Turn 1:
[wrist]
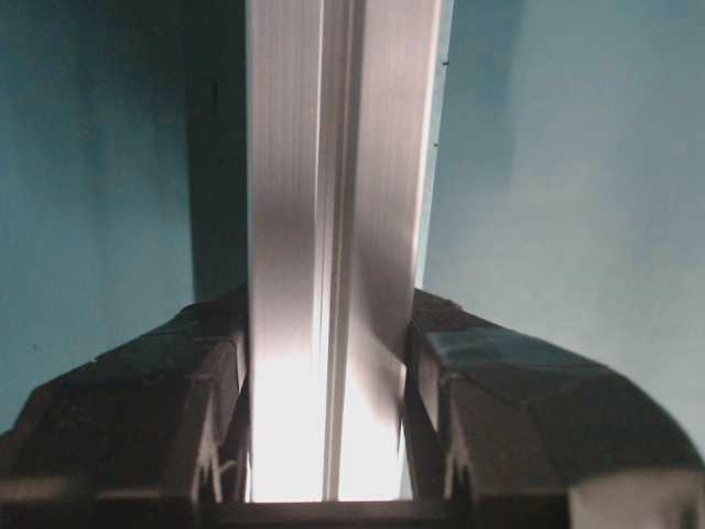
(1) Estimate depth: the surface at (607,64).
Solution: about 156 millimeters
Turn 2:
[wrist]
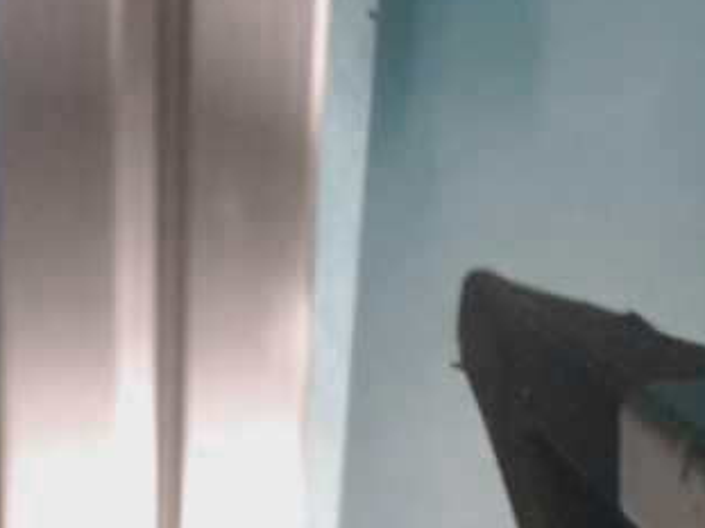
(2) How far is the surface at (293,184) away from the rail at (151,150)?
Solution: about 14 millimeters
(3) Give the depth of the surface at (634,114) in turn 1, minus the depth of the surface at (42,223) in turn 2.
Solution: 26 millimeters
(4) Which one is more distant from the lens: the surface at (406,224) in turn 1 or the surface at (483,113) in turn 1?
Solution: the surface at (483,113) in turn 1
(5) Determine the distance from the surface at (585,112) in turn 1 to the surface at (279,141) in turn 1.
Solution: about 86 millimeters
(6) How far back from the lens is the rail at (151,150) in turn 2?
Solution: about 135 millimeters
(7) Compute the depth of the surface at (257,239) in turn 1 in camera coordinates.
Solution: about 113 millimeters
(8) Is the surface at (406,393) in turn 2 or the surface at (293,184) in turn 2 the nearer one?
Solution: the surface at (293,184) in turn 2
